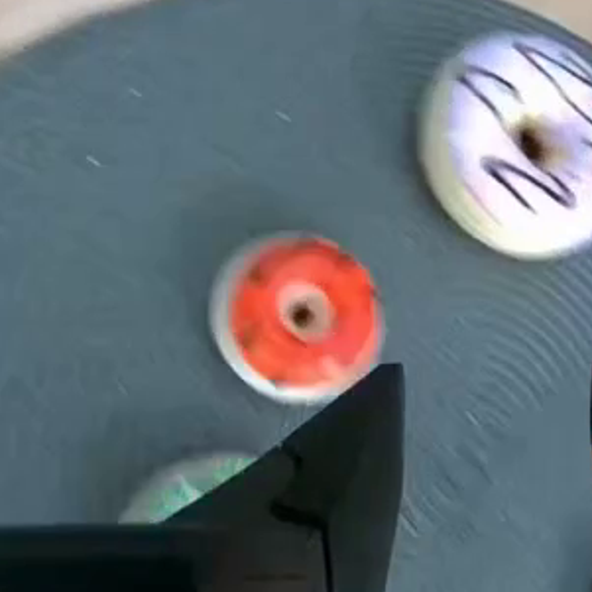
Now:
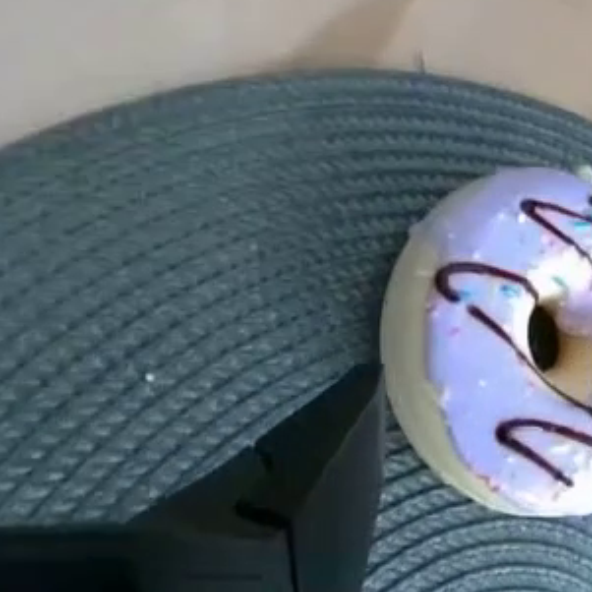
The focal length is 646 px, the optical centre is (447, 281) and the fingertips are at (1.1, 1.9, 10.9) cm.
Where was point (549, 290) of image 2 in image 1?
[531, 105]
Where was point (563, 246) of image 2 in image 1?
[543, 76]
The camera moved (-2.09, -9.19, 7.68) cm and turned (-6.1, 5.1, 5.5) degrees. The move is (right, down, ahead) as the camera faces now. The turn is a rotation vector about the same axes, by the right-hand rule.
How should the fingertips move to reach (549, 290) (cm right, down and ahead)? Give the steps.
Same point in image 1: (531, 105)
Lens distortion: small
Without the rotation = (531, 105) rotated by (6.1, -5.1, -5.5) degrees = (454, 25)
Shift in y = 25 - 290 = -265 px
Pixels from centre = 25 - 281 = -256 px
Depth = (focal length × move down - pixels from centre × move ahead) / shift = (646 × (-9.19) - (-256) × 7.68) / (-265) = (-5936.74 - (-1966.08)) / (-265) = -3970.66 / (-265) = 15.0 cm
Right of the camera = (x - centre x) × depth / focal length = (549 - 447) × 15.0 / 646 = 2.4 cm
Down from the camera = (y - centre y) × depth / focal length = (290 - 281) × 15.0 / 646 = 0.2 cm
From the fingertips = (right, down, depth) - fingertips = (2.4, 0.2, 15.0) - (1.1, 1.9, 10.9) = (1.3, -1.7, 4.1) cm
Is that point where the fingertips would close? no
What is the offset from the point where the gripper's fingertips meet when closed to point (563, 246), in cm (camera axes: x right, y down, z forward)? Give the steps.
Same point in image 1: (543, 76)
Lens distortion: small
Without the rotation = (543, 76) rotated by (6.1, -5.1, -5.5) degrees = (464, -6)
Shift in y = -6 - 246 = -252 px
Pixels from centre = -6 - 281 = -287 px
Depth = (focal length × move down - pixels from centre × move ahead) / shift = (646 × (-9.19) - (-287) × 7.68) / (-252) = (-5936.74 - (-2204.16)) / (-252) = -3732.58 / (-252) = 14.8 cm
Right of the camera = (x - centre x) × depth / focal length = (563 - 447) × 14.8 / 646 = 2.7 cm
Down from the camera = (y - centre y) × depth / focal length = (246 - 281) × 14.8 / 646 = -0.8 cm
From the fingertips = (right, down, depth) - fingertips = (2.7, -0.8, 14.8) - (1.1, 1.9, 10.9) = (1.6, -2.7, 3.9) cm
Is that point where the fingertips would close? no
